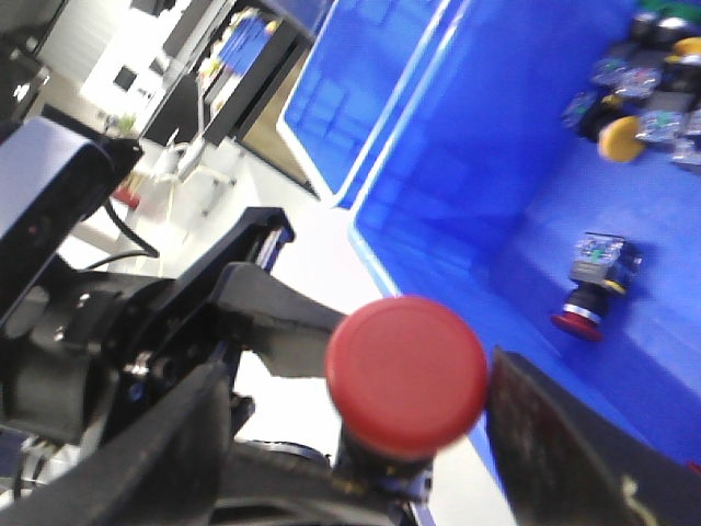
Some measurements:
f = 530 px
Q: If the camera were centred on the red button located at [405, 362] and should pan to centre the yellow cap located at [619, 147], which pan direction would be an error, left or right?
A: left
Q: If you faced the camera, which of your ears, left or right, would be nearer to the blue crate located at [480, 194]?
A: left
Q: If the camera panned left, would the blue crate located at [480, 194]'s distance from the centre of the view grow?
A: yes
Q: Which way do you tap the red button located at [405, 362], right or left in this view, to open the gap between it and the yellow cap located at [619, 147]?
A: left
